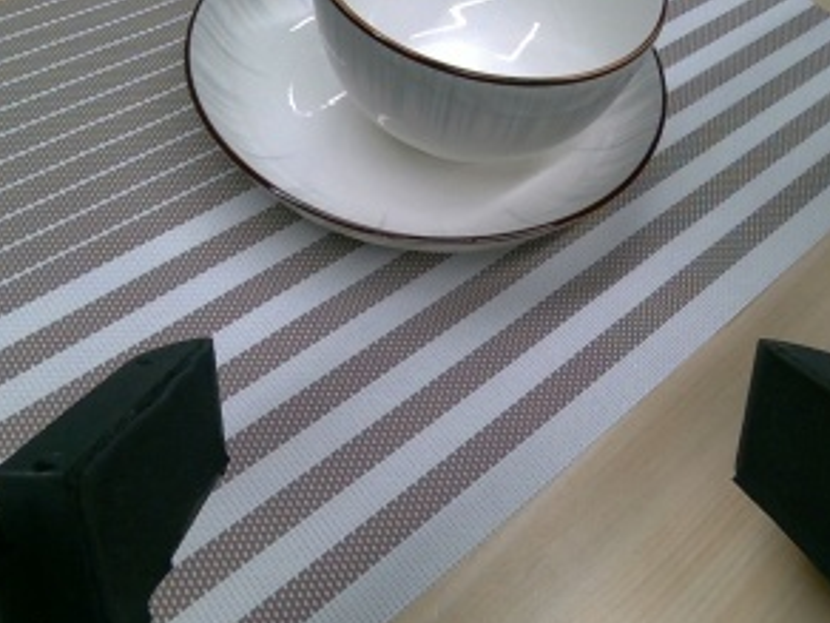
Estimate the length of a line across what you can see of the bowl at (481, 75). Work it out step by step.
Physical span ≈ 9.0 cm
Edge pixels: (339, 79), (629, 79)
Apparent span = 629 - 339 = 290 px
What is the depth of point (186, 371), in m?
0.09
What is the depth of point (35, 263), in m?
0.21
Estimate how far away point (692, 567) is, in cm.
18.7
